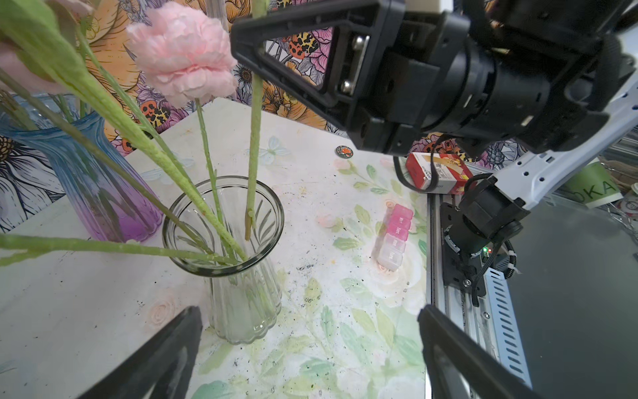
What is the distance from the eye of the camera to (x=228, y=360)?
0.992 feet

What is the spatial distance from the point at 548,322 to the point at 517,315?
0.053m

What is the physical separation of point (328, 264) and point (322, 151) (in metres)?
0.321

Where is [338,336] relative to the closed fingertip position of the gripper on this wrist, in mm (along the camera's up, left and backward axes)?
(-152, -43, -242)

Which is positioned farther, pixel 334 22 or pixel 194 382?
pixel 194 382

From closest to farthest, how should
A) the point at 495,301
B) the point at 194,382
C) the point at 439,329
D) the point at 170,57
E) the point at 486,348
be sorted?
the point at 439,329, the point at 170,57, the point at 194,382, the point at 486,348, the point at 495,301

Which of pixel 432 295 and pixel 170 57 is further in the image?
pixel 432 295

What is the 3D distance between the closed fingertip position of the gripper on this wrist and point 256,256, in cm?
9.2

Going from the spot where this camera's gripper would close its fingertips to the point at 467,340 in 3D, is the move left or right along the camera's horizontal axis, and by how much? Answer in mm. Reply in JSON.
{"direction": "right", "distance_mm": 52}

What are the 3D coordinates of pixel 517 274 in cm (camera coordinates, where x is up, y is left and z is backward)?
(-15.2, -40.6, -43.9)

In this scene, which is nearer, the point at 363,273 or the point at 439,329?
the point at 439,329

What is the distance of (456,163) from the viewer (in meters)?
0.590

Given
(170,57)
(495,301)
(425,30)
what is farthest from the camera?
(495,301)

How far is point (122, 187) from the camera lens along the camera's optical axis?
1.109ft

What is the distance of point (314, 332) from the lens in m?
0.335

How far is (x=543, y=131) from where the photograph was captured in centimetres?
16.8

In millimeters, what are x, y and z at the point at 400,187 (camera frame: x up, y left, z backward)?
(12, -229, -570)

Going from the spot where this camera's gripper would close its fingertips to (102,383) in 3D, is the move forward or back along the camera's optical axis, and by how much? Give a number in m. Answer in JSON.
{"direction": "back", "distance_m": 0.036}

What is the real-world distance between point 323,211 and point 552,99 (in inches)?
14.74

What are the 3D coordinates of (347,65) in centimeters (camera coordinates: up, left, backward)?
(6.8, -2.1, -12.8)

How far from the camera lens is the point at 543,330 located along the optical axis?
1.231 feet

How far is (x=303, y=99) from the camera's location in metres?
0.137

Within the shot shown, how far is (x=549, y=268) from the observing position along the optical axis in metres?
0.456

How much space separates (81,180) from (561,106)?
1.650ft

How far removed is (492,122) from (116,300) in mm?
494

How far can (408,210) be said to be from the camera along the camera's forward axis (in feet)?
1.595

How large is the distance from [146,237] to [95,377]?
187mm
